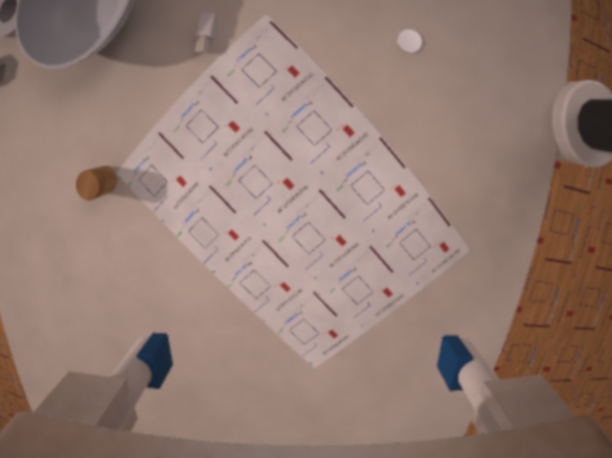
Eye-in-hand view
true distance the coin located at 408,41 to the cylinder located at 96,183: 310 millimeters
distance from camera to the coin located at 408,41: 300 millimeters
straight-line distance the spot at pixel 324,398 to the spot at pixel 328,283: 150 millimeters
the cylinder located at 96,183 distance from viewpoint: 311 millimeters
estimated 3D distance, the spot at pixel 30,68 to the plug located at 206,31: 217 millimeters
